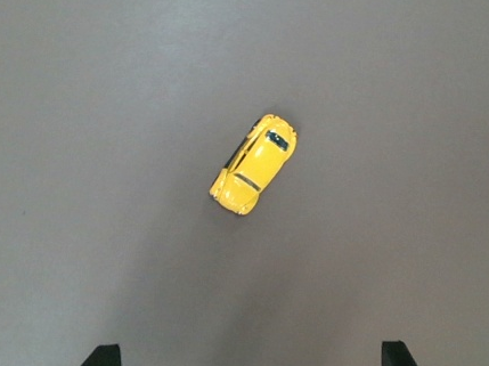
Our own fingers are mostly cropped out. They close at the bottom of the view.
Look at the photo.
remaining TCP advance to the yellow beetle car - 0.288 metres
